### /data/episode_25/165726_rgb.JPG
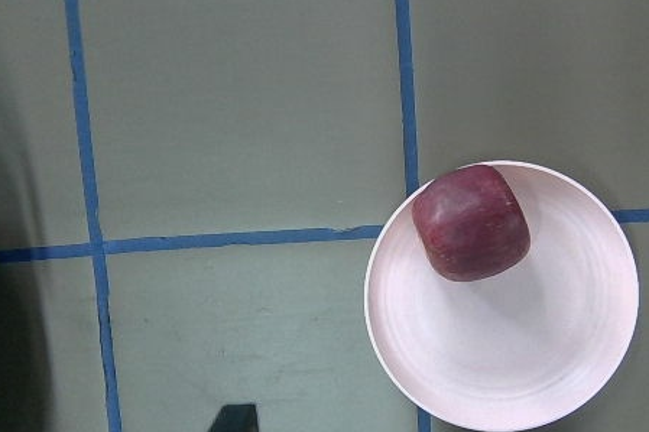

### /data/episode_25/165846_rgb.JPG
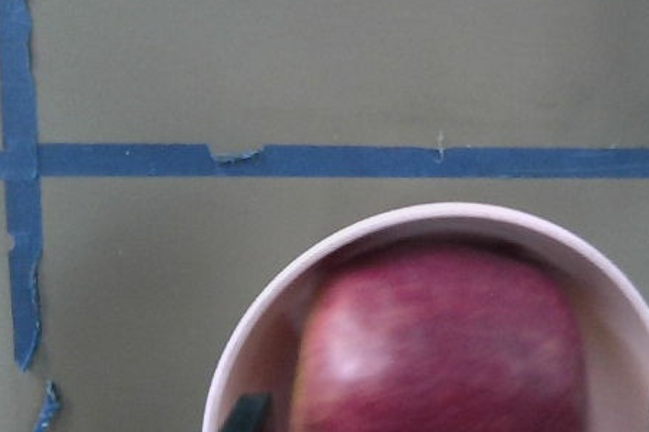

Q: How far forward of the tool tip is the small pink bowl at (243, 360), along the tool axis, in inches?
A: ~0.2 inches
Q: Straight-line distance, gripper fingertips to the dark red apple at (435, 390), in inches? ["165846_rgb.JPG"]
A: ~0.4 inches
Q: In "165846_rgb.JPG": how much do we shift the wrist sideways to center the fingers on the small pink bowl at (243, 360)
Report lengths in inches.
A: 2.1 inches to the left
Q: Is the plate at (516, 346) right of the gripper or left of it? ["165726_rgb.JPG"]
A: Right
